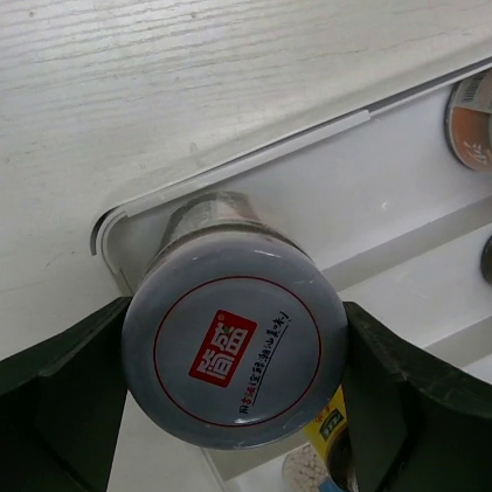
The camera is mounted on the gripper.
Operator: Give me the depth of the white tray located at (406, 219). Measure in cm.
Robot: approx. 26.8cm
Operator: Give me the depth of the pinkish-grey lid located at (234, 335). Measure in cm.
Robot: approx. 11.9cm
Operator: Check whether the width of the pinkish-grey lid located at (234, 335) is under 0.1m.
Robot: yes
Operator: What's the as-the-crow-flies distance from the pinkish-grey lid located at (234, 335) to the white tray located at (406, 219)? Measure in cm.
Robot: approx. 18.1cm
